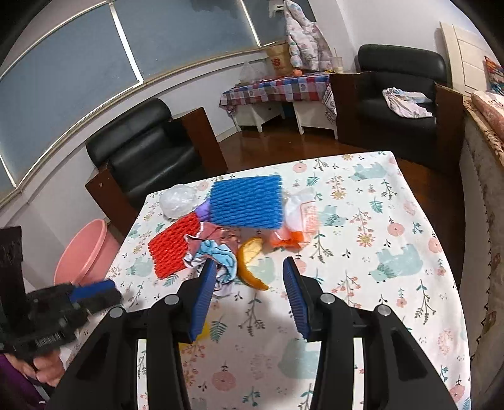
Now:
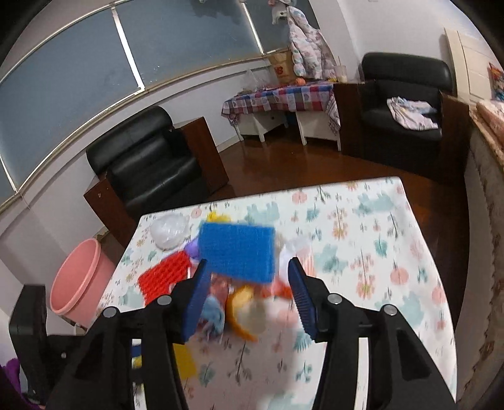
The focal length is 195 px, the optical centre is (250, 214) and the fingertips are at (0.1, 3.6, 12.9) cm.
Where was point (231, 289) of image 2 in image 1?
[240, 239]
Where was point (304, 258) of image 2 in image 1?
[307, 212]
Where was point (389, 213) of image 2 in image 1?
[383, 180]
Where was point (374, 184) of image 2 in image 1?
[368, 156]
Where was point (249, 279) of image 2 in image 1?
[259, 225]
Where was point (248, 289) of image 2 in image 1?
[257, 241]
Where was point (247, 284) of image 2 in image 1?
[256, 235]
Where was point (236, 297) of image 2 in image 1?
[244, 246]
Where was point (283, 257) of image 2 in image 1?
[288, 208]
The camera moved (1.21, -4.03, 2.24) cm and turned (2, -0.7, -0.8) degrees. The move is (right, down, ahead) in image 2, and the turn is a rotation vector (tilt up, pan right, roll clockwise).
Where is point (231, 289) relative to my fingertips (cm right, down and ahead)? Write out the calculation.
Same point in image 1: (240, 239)
Lens distortion: too large to triangulate
Depth by eye ≈ 18.8 cm
Right of the camera ≈ -2.0 cm
Down from the camera ≈ 7.6 cm
From the fingertips = (right, down, depth) - fingertips = (-2.0, 7.6, 18.8) - (0.1, 3.6, 12.9) = (-2.1, 4.0, 5.9) cm
Between the fingers? no
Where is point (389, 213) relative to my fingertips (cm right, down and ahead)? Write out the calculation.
Same point in image 1: (383, 180)
Lens distortion: too large to triangulate
Depth by eye ≈ 21.8 cm
Right of the camera ≈ 19.1 cm
Down from the camera ≈ -0.1 cm
From the fingertips = (right, down, depth) - fingertips = (19.1, -0.1, 21.8) - (0.1, 3.6, 12.9) = (19.0, -3.7, 8.9) cm
Between the fingers? no
